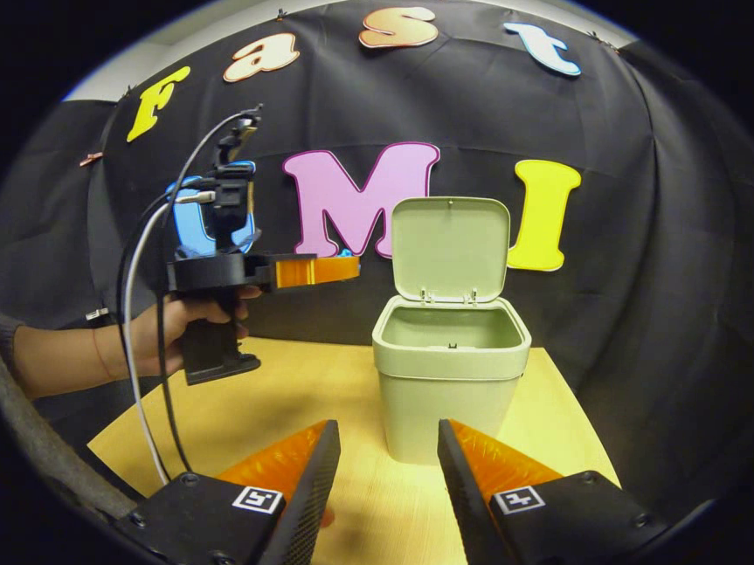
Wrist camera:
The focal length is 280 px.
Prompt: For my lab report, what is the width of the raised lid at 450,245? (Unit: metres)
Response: ~0.189 m

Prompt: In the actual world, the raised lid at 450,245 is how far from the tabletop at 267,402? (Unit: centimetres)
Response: ~54.5 cm

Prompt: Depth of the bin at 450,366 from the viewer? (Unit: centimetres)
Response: ~31.6 cm

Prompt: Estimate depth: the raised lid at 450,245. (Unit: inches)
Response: ~17.1 in

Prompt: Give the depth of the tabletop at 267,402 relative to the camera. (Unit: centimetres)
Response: ~57.8 cm

